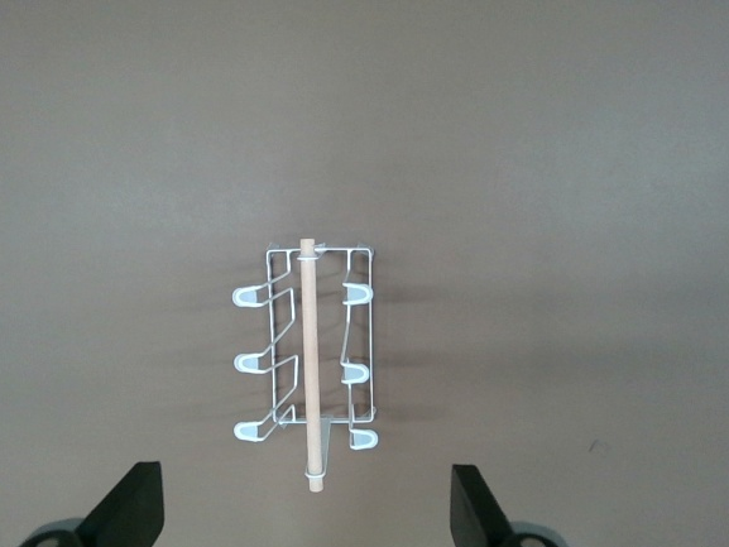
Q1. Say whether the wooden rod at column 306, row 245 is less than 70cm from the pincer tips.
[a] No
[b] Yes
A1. b

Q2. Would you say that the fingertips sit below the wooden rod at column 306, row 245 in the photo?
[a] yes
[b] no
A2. a

